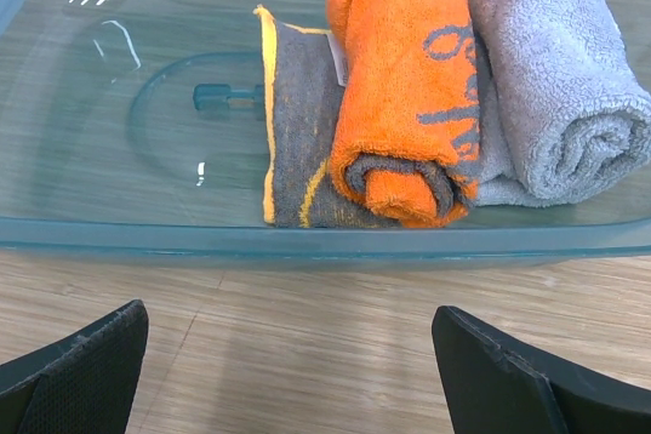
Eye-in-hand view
the white barcode label @ (338, 56) approach depth from fingertips (mm):
137
end effector lateral offset to the grey towel @ (570, 123) (mm; use signs: + is right):
103
forward gap from the jaw tips along the gripper's axis to the orange towel @ (400, 23) (mm):
112
gripper advance to level with the grey towel @ (570, 123) (mm):
70
the orange towel @ (400, 23) offset left or right of the gripper (mm; count right as positive):
42
required lateral move for the white barcode label @ (338, 56):
right
